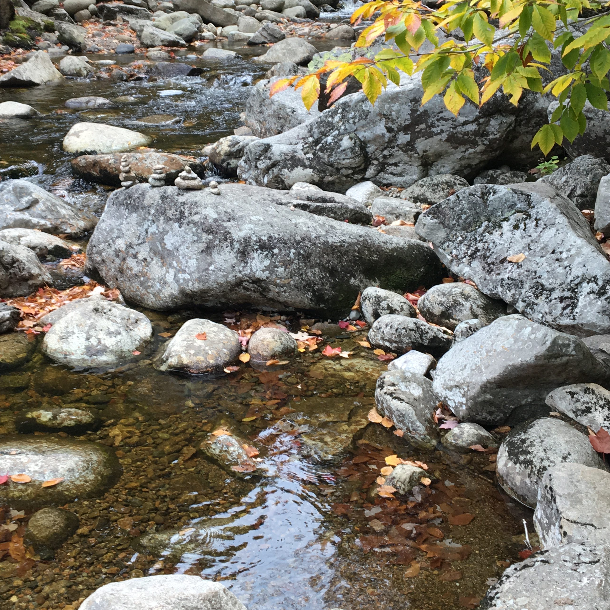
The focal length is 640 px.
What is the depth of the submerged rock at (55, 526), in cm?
313.1
